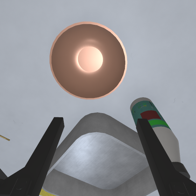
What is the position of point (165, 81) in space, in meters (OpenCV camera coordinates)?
(0.142, -0.035, 0.274)

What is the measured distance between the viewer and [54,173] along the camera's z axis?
0.416 meters

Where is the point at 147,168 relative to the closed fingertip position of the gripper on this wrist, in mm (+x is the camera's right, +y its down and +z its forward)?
(153, 197, 290)

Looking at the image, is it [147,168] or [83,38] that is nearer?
[83,38]

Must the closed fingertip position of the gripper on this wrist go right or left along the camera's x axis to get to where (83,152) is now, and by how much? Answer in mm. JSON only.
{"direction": "left", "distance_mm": 46}

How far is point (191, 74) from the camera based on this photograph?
26.6 centimetres

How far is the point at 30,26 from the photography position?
0.230m

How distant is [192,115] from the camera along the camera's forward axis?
31.5cm

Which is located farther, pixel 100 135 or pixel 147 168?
pixel 147 168

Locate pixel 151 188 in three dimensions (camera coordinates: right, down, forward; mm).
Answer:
(149, 252, 361)

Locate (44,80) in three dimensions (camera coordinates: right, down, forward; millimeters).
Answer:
(-114, -38, 279)

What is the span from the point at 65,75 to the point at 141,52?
0.152 metres

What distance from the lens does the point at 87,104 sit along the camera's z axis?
307 mm

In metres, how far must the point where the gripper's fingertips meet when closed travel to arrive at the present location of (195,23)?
0.248

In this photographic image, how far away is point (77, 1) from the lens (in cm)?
21.2

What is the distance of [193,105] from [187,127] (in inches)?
2.56

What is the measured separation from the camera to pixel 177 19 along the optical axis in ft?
0.724

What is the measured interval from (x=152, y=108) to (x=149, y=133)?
0.172 meters

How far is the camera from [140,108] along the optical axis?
26.3 centimetres

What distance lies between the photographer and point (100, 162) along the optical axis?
1.325 ft

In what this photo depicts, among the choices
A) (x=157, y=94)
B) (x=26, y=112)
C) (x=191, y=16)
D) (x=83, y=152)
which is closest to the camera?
(x=191, y=16)

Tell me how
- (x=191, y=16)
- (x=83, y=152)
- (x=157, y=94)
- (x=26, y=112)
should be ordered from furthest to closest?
1. (x=83, y=152)
2. (x=26, y=112)
3. (x=157, y=94)
4. (x=191, y=16)

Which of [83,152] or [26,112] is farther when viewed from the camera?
[83,152]

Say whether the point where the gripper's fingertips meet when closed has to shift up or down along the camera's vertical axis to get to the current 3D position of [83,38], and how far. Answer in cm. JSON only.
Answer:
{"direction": "up", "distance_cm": 12.7}

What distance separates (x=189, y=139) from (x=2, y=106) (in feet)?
1.605

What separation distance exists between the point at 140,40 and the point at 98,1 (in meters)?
0.096

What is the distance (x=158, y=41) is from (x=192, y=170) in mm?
430
